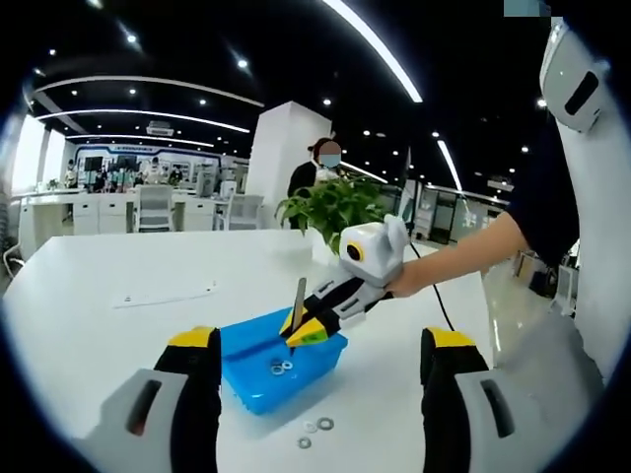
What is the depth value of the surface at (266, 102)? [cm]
331.4 cm
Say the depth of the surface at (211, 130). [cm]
453.2 cm
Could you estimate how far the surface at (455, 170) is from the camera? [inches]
172.2 in
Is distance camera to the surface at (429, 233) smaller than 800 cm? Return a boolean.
true
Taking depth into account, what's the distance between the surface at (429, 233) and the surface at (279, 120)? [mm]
4470 mm
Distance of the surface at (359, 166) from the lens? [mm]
5200 mm
